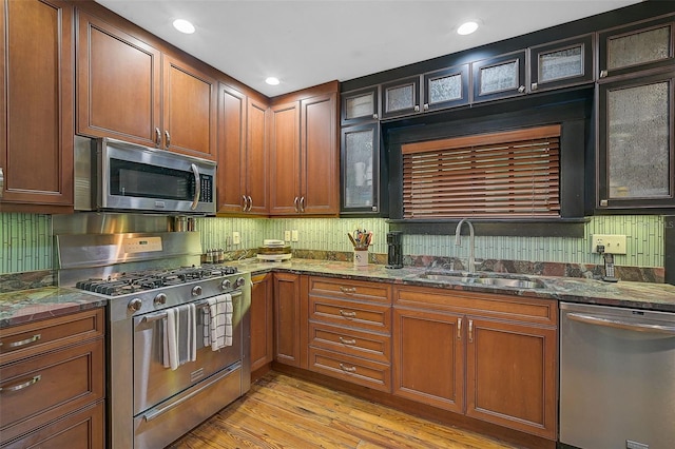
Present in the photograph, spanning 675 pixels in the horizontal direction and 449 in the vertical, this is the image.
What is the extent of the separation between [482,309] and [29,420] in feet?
7.51

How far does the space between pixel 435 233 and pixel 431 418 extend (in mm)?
1378

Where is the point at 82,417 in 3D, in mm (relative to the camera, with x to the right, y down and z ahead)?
(-1202, 914, 1487)

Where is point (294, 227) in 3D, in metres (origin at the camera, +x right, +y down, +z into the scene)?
(-0.46, 0.03, 3.42)

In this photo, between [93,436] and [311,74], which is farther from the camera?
[311,74]

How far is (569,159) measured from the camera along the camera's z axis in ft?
7.28

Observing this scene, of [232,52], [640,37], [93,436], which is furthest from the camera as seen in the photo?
[232,52]

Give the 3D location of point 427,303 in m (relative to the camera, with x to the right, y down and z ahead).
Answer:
(0.60, 0.52, 2.10)

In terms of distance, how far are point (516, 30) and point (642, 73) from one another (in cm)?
75

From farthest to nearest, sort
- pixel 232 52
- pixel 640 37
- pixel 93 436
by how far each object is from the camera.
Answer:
pixel 232 52 > pixel 640 37 > pixel 93 436

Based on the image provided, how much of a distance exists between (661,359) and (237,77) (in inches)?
132

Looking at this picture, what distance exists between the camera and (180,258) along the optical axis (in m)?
2.56

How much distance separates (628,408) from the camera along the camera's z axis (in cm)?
161

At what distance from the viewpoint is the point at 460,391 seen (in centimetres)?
199

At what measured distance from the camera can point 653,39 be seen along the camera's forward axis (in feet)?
5.89

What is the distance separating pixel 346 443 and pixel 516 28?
2824 mm

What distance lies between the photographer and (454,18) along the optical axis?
195 cm

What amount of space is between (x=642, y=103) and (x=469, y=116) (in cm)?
99

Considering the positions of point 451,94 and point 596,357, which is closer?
point 596,357

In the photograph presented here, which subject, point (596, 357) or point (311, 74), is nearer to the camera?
point (596, 357)

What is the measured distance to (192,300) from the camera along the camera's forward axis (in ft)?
6.47

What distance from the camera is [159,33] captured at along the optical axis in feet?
6.93

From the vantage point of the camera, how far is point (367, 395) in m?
2.38
